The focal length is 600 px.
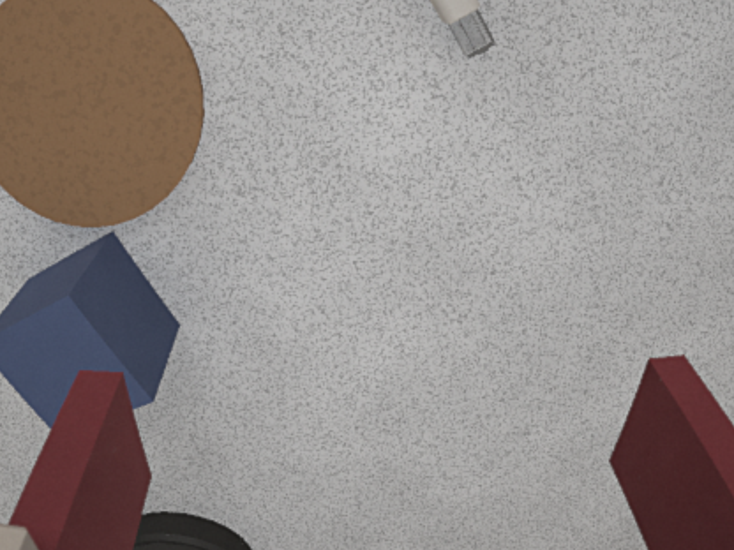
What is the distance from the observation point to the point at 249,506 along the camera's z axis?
12.85 inches

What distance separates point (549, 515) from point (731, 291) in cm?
17.6

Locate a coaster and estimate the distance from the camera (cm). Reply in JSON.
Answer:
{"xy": [83, 99], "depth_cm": 20.4}

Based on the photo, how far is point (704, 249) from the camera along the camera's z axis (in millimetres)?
263

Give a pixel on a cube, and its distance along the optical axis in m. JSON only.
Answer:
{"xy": [83, 328], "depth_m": 0.197}

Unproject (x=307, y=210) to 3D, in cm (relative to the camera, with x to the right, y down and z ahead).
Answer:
(-2.4, -2.6, 23.9)

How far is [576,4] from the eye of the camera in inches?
8.03

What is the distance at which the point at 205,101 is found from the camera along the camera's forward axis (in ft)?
0.700

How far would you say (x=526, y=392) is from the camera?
0.969ft

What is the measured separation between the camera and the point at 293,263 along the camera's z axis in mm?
250

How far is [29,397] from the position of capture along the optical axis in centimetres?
21.2

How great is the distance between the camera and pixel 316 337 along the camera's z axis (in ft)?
0.883

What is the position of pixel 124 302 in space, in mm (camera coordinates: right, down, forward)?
(-96, 12, 224)

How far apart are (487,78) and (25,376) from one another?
214 mm
